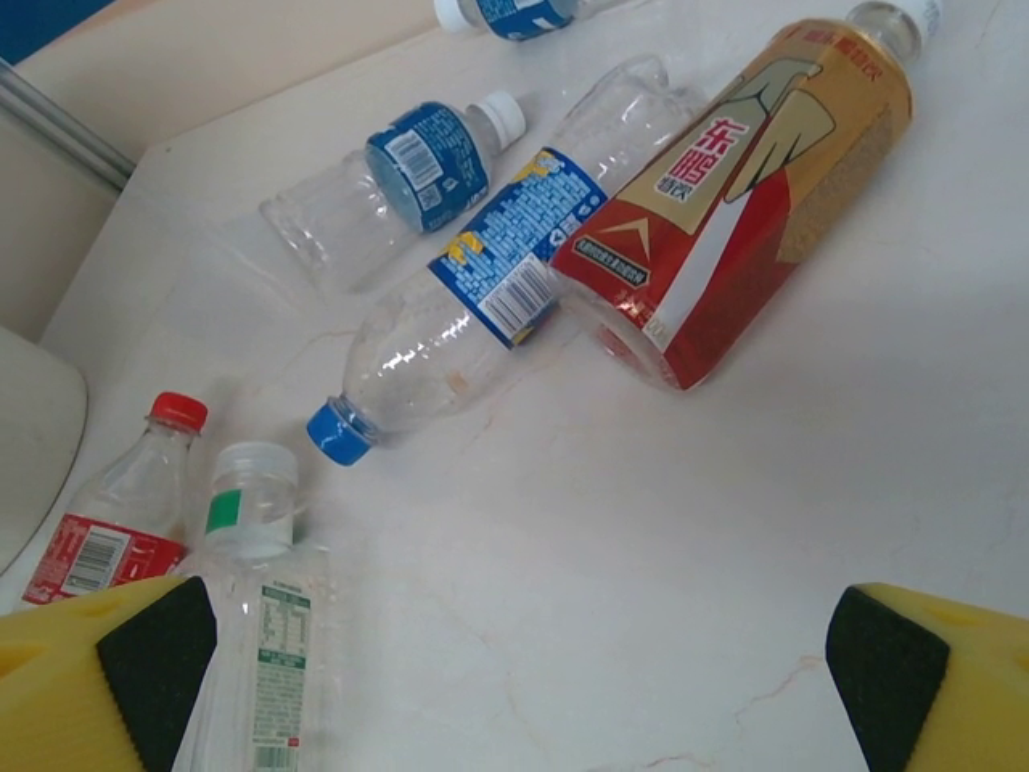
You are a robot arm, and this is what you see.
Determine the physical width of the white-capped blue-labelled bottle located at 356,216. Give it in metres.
0.060 meters.
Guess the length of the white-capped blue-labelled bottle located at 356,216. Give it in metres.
0.157 meters.
